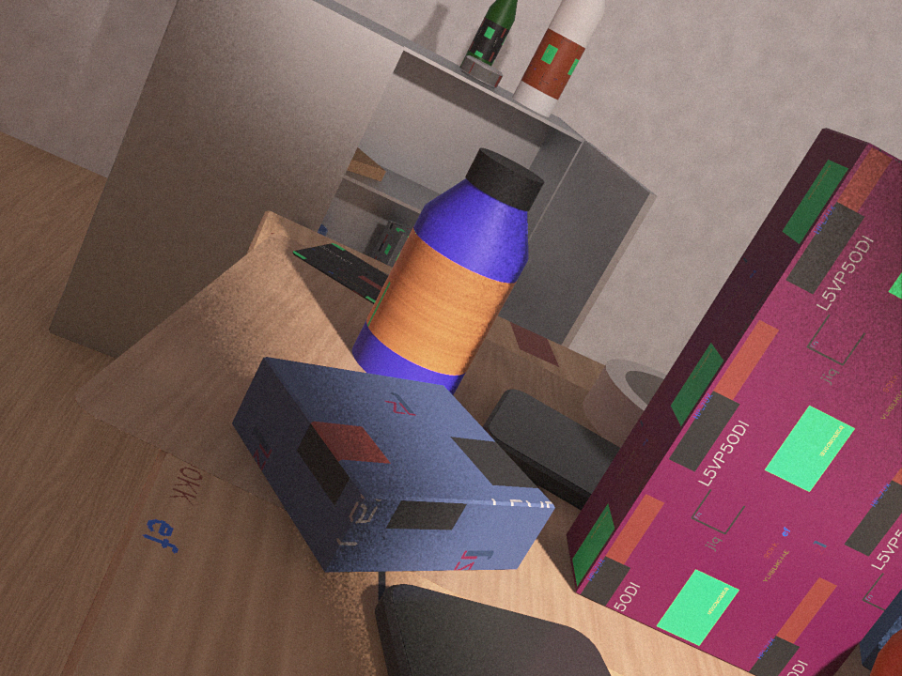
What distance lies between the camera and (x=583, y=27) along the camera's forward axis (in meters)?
1.921

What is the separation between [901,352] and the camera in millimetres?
292

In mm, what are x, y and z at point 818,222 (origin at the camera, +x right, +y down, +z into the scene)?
(107, -33, 280)

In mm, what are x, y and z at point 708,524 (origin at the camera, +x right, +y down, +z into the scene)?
(84, 61, 313)

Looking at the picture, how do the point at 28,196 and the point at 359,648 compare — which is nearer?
the point at 359,648

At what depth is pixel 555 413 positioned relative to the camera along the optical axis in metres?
0.447

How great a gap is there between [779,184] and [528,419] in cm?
301.0

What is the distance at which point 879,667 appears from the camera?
318 millimetres

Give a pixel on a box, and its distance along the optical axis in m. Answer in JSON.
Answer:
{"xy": [387, 471], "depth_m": 0.275}

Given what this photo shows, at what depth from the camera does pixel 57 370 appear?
6.088 feet

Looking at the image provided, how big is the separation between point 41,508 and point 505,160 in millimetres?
1313

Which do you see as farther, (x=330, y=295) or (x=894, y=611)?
(x=330, y=295)

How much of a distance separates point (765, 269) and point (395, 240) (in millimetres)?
1802

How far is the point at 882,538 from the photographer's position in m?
0.313

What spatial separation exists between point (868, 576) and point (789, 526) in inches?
1.32

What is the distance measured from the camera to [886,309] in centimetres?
28.8

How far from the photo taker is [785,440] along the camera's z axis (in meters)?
0.303

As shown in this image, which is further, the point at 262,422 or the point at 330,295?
the point at 330,295
